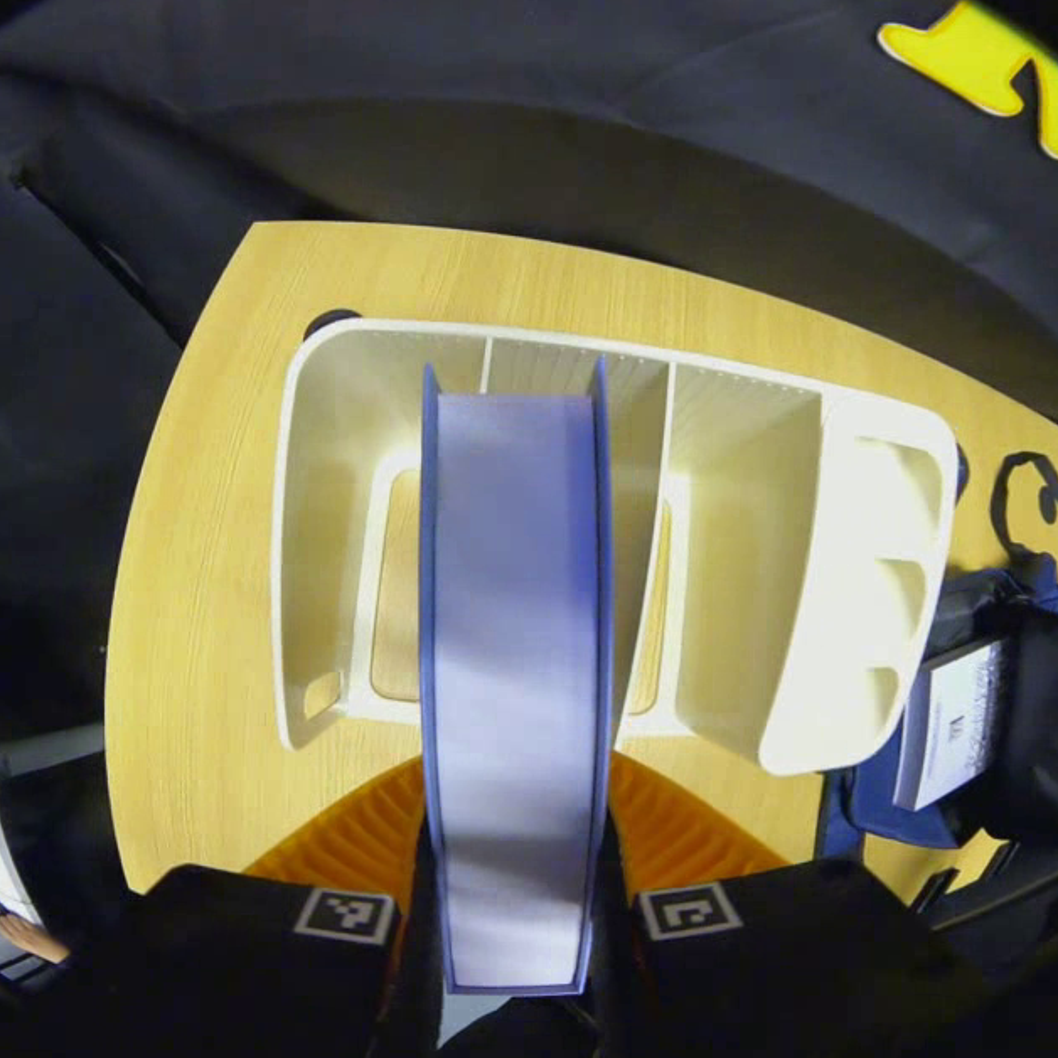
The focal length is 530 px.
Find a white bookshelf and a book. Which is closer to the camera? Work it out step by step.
White bookshelf: pixel (760, 592), depth ≈ 28.4 cm
Book: pixel (516, 676), depth ≈ 10.7 cm
Compare the depths: 10.7 < 28.4
Closer to the camera: book
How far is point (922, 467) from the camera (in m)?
0.24
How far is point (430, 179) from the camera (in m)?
0.36
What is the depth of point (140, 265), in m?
0.48
